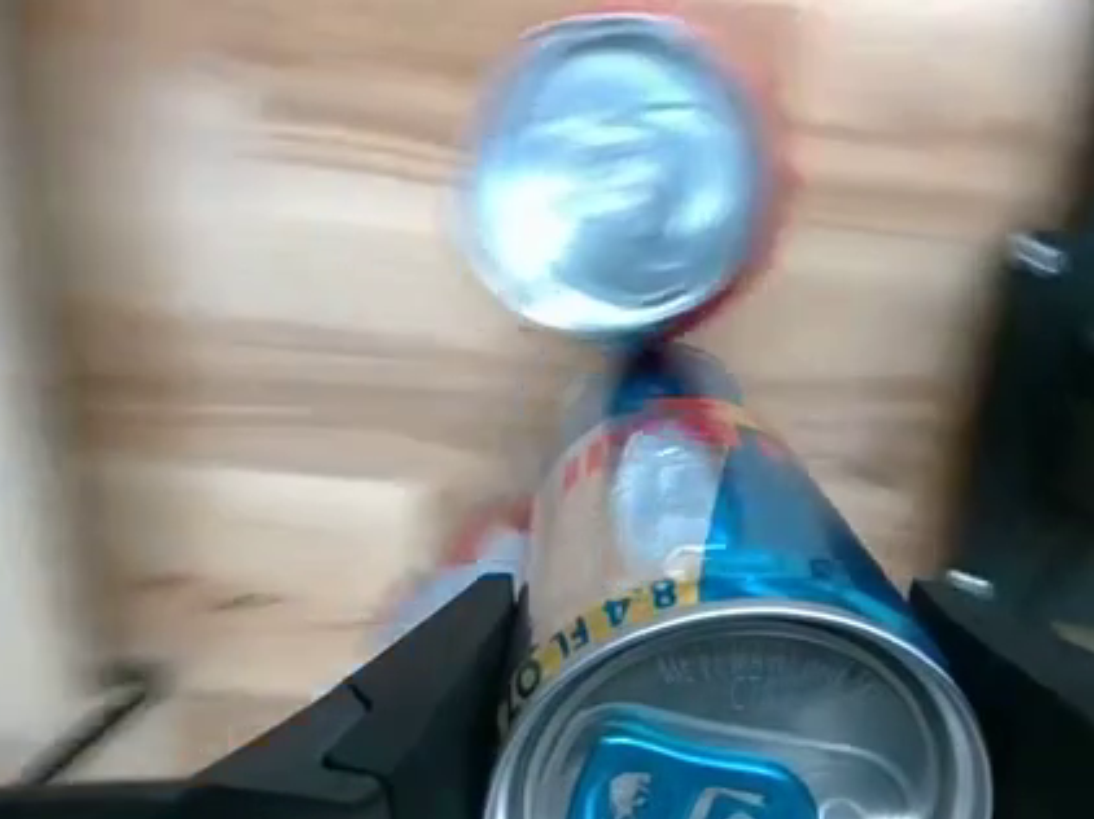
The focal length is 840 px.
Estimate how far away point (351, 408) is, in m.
0.289
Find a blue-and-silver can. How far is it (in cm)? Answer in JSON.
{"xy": [737, 789], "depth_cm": 8.1}
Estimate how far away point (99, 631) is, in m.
0.316
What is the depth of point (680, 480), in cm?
10.3
